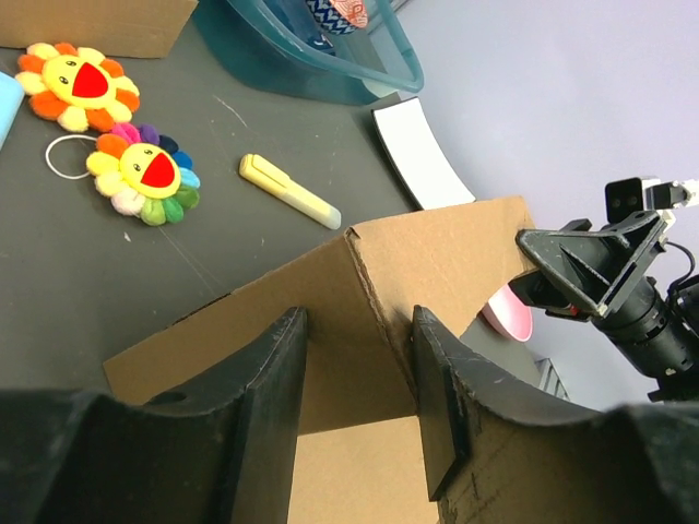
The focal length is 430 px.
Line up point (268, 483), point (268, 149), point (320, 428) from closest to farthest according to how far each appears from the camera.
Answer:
point (268, 483), point (320, 428), point (268, 149)

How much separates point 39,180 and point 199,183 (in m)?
0.096

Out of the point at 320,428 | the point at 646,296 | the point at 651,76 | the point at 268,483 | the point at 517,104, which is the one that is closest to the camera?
the point at 268,483

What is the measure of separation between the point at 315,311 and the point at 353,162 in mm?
415

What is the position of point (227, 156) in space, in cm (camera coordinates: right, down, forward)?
(-11.1, -9.2, 37.0)

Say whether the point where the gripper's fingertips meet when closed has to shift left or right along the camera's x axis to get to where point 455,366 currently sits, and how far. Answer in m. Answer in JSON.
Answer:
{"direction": "right", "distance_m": 0.021}

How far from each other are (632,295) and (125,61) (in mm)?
448

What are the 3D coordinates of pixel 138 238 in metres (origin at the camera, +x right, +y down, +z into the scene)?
(-0.141, -0.016, 0.276)

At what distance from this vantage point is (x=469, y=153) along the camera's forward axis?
0.778 metres

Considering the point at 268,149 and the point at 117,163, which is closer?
the point at 117,163

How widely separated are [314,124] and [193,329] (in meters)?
0.370

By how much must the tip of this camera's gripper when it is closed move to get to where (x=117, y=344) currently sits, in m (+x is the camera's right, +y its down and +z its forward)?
(-0.136, 0.027, 0.092)

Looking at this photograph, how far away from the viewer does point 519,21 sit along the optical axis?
27.18 inches

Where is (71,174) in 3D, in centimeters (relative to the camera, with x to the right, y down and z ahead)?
(-17.4, -5.4, 25.8)

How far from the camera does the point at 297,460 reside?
302 millimetres

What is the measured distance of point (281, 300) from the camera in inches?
5.96

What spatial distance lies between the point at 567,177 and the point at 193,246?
63.0cm

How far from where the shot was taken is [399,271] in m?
0.152

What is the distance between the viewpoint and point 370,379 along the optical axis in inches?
5.39

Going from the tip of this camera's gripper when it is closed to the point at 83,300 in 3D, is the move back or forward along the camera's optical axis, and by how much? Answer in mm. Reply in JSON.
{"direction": "forward", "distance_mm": 87}

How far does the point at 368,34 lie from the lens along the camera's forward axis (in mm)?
635

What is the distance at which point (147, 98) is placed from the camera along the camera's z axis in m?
0.326

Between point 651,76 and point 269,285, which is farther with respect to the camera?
point 651,76

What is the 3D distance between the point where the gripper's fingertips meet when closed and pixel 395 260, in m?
0.024

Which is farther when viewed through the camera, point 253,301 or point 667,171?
point 667,171

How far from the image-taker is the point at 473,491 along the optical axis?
0.065 meters

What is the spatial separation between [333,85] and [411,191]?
0.587 ft
